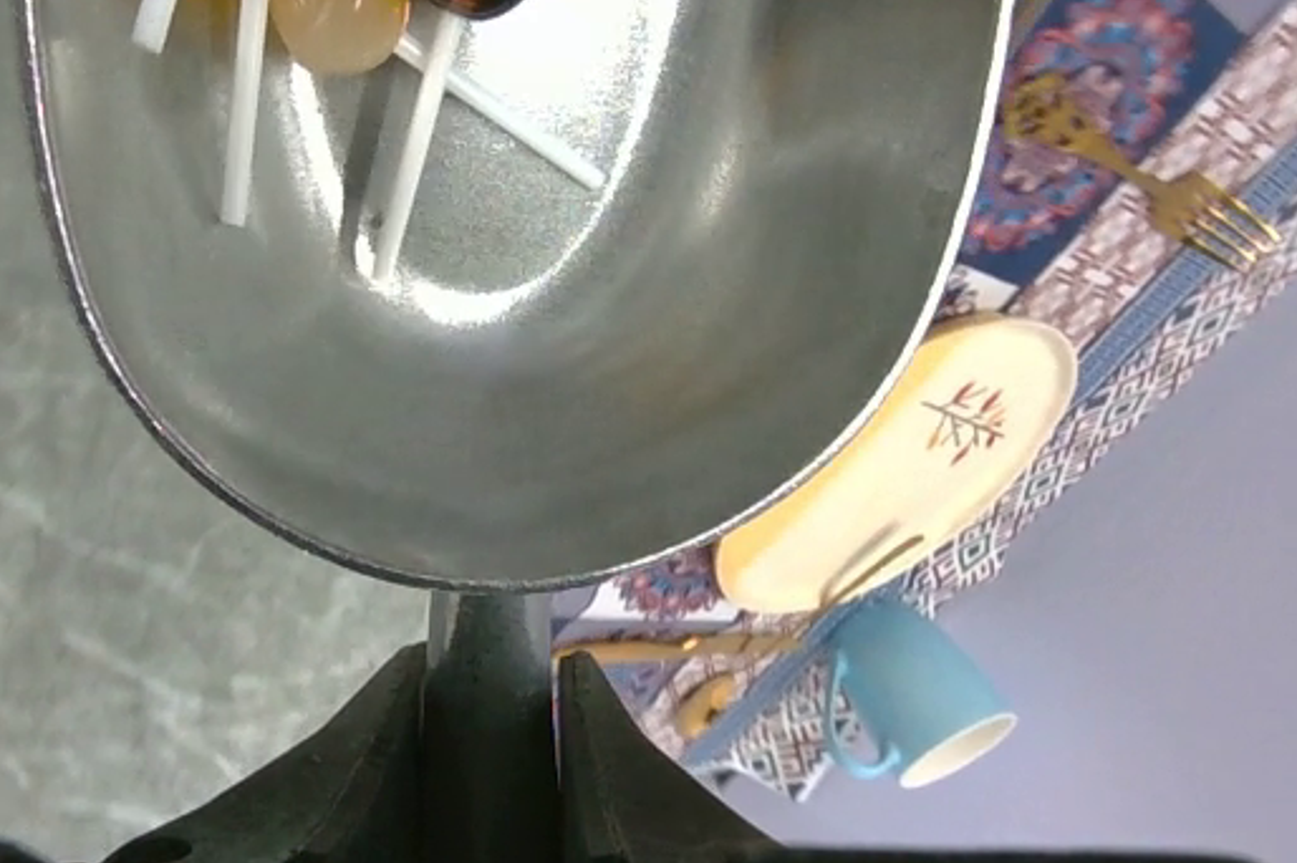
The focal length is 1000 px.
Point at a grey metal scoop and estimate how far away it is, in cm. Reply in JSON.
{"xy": [586, 382], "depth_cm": 11.4}
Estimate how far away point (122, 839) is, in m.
0.504
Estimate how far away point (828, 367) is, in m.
0.098
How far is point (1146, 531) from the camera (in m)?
0.621
